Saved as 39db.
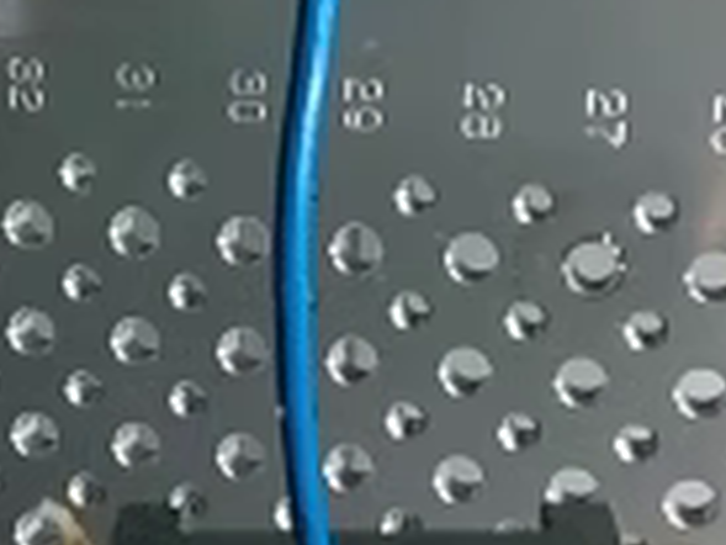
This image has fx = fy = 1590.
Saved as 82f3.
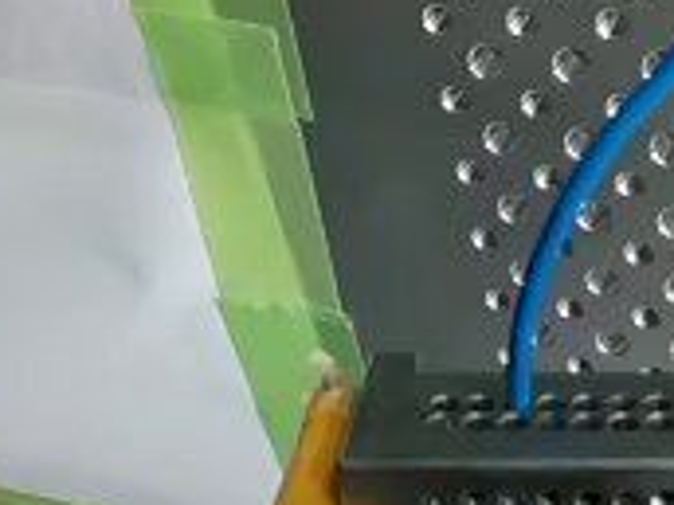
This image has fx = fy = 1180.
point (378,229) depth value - 309 mm
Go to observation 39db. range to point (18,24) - 277 mm
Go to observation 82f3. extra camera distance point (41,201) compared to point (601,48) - 129 mm
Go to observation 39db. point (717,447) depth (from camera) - 269 mm
